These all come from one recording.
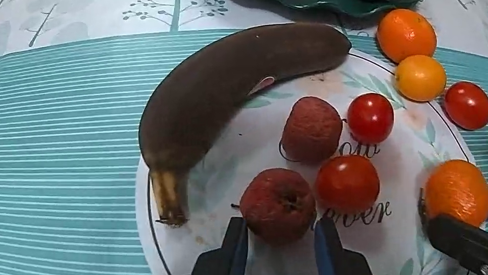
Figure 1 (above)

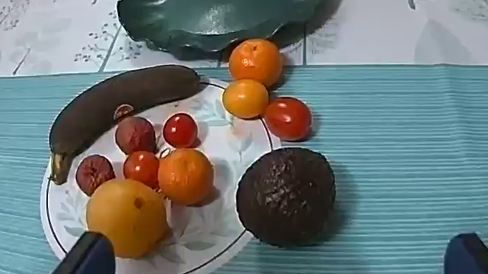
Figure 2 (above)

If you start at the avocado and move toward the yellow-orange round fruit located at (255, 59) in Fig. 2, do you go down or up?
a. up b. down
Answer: a.
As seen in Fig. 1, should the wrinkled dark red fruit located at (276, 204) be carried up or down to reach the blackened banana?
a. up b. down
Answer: a.
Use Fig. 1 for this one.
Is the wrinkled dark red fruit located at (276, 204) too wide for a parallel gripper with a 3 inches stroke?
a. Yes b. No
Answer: b.
